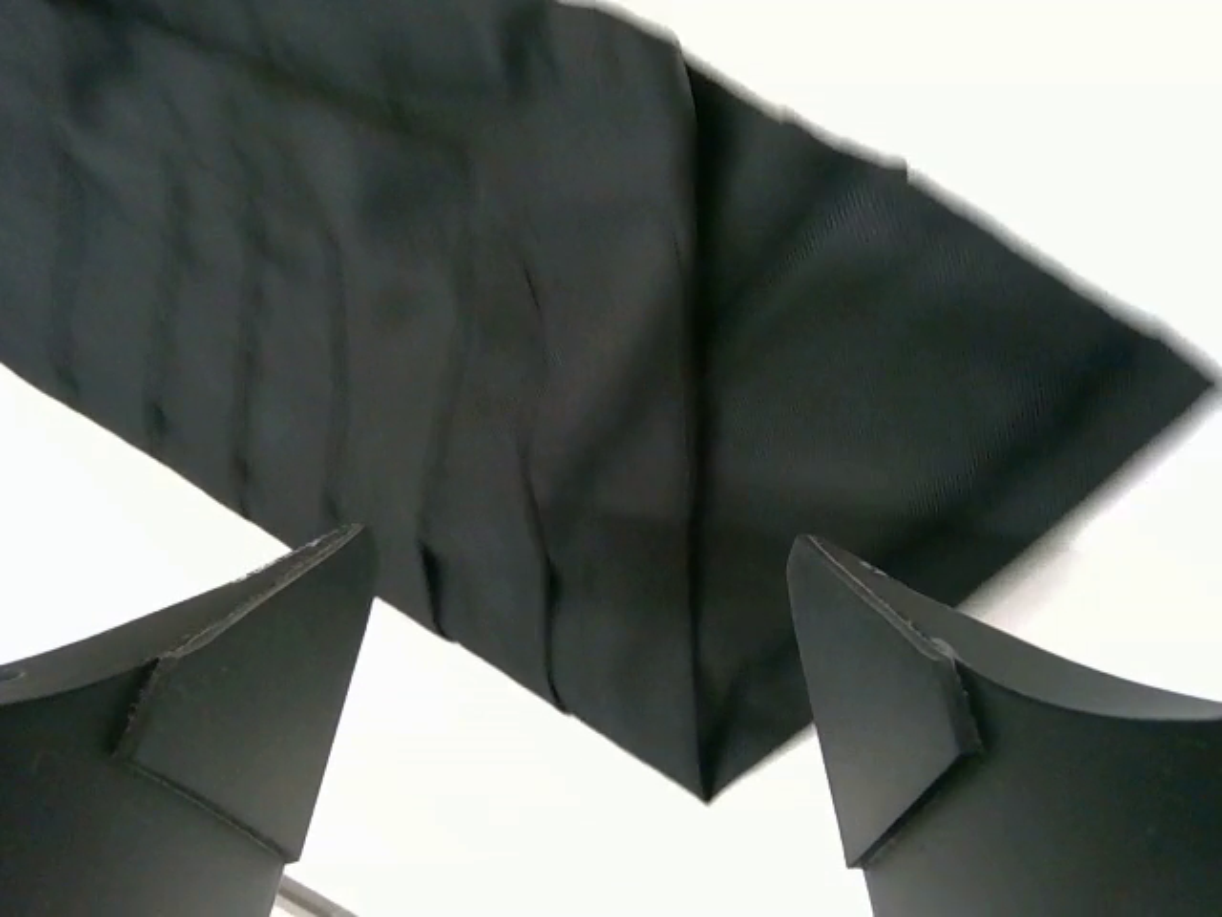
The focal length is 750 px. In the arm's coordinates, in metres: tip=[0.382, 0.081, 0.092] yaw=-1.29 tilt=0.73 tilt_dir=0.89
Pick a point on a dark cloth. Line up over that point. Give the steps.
Dark cloth: at (468, 277)
Going straight down, the gripper lands at: (691, 471)
Gap right in the image ≈ -0.074 m
Gap up in the image ≈ 0.049 m
Image right, in the arm's axes = (cos(yaw), sin(yaw)) = (cos(-1.29), sin(-1.29)) = (0.277, -0.961)
Image up, in the arm's axes = (-sin(yaw), cos(yaw)) = (0.961, 0.277)
Move = gap right * image right + gap up * image up = -0.074 * (0.277, -0.961) + 0.049 * (0.961, 0.277) = (0.027, 0.085) m
New position = tip + move = (0.382, 0.081) + (0.027, 0.085) = (0.409, 0.166) m
Length of the move = sqrt(0.027^2 + 0.085^2) = 0.089 m
Lined up before moving (within 0.02 m)? 0.089 >= 0.02, so no
